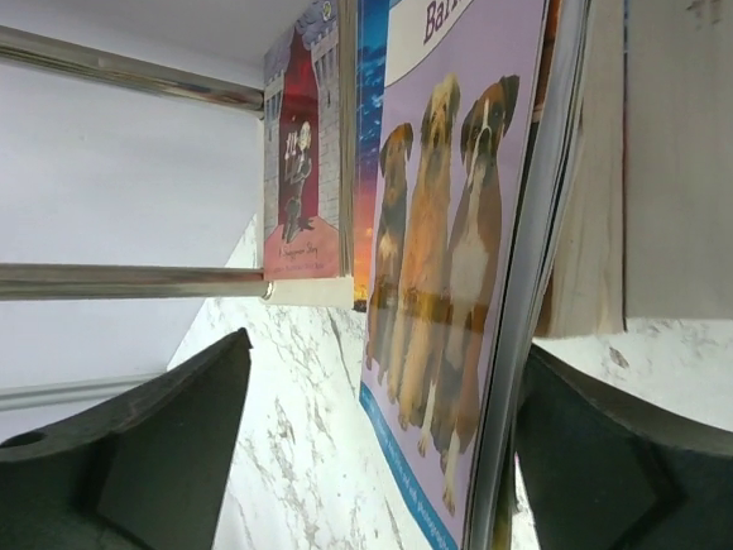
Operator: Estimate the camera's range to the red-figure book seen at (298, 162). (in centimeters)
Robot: Maybe 37.3 centimeters.
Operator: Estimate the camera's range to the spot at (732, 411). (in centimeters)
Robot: Maybe 20.7 centimeters.
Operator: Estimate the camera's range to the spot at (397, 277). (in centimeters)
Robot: Maybe 21.1 centimeters.
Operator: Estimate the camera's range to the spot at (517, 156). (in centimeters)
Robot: Maybe 13.7 centimeters.
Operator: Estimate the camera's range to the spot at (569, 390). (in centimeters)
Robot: Maybe 9.7 centimeters.
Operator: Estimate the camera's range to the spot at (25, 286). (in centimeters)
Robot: Maybe 33.1 centimeters.
